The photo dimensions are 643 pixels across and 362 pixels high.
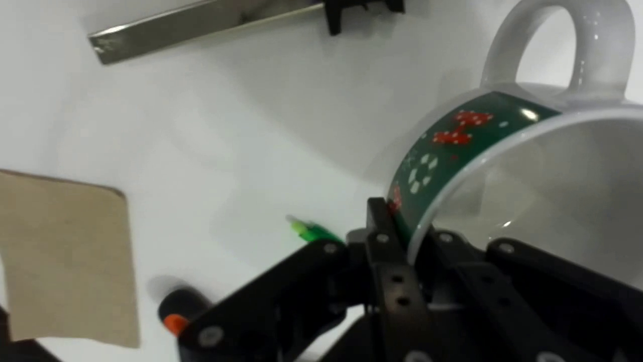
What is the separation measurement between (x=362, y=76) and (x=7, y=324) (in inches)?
14.53

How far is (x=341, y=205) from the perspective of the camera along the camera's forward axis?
253 mm

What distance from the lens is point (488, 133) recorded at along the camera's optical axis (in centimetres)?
12.0

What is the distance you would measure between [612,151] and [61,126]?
0.307m

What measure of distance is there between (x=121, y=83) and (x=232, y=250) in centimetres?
13.3

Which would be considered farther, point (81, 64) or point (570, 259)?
point (81, 64)

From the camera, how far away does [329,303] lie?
0.123m

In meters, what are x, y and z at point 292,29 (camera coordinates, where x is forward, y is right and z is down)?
(0.204, -0.018, -0.085)

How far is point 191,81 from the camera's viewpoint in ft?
0.723

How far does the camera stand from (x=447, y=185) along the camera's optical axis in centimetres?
12.1

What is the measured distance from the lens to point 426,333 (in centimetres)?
7.6

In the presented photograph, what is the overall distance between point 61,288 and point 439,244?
315mm

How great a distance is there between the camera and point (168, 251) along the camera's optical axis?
27.9cm

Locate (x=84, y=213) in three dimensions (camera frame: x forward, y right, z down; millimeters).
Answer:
(267, -174, 23)

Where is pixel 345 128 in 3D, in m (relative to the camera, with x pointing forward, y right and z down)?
(0.229, 0.013, -0.033)

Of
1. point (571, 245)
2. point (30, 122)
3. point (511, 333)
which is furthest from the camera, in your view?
point (30, 122)

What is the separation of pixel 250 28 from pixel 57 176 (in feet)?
0.563

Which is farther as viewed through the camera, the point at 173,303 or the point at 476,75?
the point at 173,303

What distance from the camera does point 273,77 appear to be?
0.217m

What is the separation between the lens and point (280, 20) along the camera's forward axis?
0.203 m

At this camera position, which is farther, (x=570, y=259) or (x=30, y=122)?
(x=30, y=122)

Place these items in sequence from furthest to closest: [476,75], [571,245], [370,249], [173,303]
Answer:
[173,303] → [476,75] → [571,245] → [370,249]

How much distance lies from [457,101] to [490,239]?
81 millimetres
